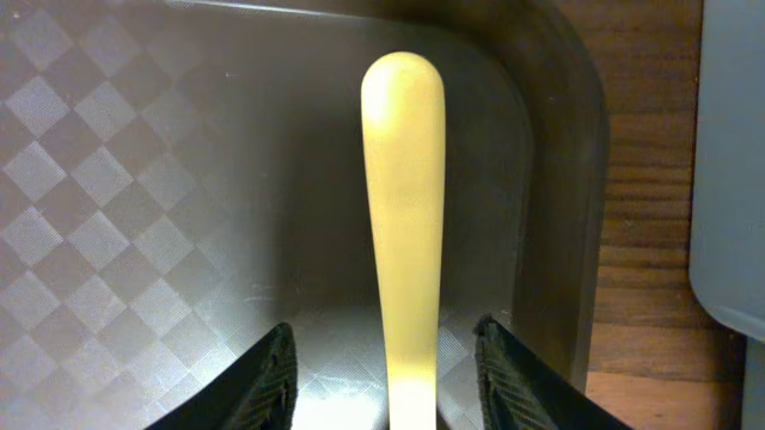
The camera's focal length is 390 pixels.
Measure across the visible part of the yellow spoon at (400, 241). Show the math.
True span ≈ 1.9 cm
Edges: (374, 241), (441, 241)
Span in the image = 441 - 374 = 67 px
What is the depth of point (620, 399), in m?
0.12
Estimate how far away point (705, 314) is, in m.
0.12
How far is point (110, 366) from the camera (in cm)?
10.7
